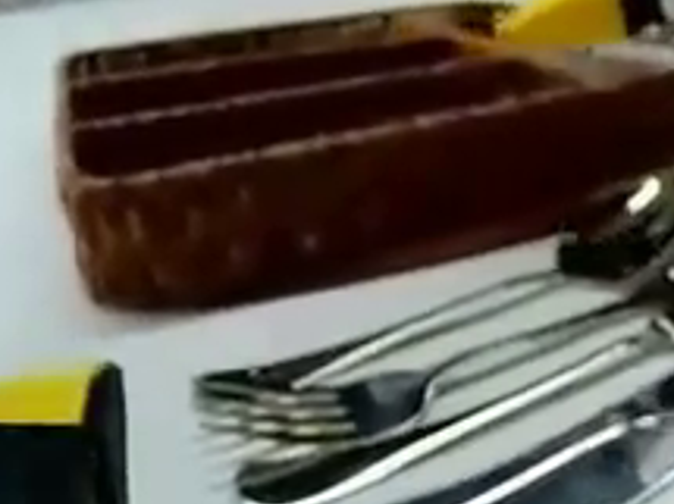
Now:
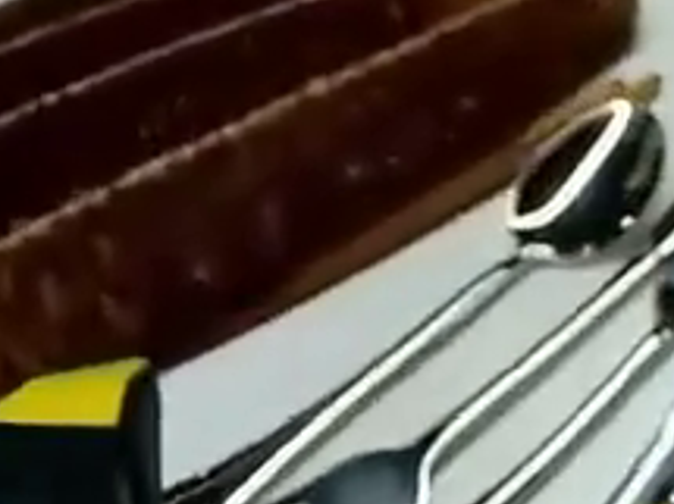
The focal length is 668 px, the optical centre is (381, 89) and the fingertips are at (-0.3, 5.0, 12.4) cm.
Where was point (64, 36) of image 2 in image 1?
[232, 67]
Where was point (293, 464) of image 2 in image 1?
[339, 371]
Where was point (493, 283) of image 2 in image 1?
[531, 287]
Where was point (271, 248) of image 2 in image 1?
[364, 232]
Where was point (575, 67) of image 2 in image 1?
[645, 154]
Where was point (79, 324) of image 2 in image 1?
[207, 254]
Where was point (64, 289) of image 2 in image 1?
[205, 221]
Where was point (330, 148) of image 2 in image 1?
[428, 170]
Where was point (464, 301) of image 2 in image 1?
[502, 293]
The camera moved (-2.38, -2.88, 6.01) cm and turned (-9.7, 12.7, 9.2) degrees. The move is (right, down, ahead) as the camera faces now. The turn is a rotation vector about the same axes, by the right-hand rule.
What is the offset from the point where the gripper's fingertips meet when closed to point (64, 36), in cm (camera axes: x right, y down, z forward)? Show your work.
Same point in image 1: (232, 67)
Lens distortion: too large to triangulate
Depth by eye ≈ 29.5 cm
Right of the camera ≈ -15.3 cm
Down from the camera ≈ -2.6 cm
From the fingertips = (right, down, depth) - fingertips = (-15.3, -2.6, 29.5) - (-0.3, 5.0, 12.4) = (-15.0, -7.6, 17.1) cm
Between the fingers? no
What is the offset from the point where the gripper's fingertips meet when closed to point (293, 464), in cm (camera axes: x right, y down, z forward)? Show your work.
Same point in image 1: (339, 371)
Lens distortion: too large to triangulate
Depth by eye ≈ 13.3 cm
Right of the camera ≈ -2.0 cm
Down from the camera ≈ 8.5 cm
From the fingertips = (right, down, depth) - fingertips = (-2.0, 8.5, 13.3) - (-0.3, 5.0, 12.4) = (-1.7, 3.5, 0.9) cm
Between the fingers? no
